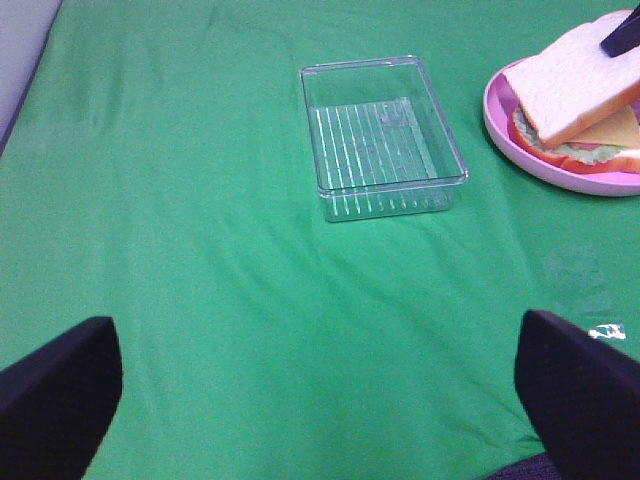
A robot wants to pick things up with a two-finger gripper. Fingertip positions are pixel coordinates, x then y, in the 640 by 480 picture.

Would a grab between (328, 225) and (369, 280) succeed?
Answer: No

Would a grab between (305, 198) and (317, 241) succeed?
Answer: No

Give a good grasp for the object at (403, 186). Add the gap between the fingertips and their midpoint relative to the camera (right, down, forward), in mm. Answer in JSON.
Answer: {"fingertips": [[407, 134], [456, 122]], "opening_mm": 55, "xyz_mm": [118, -93, 514]}

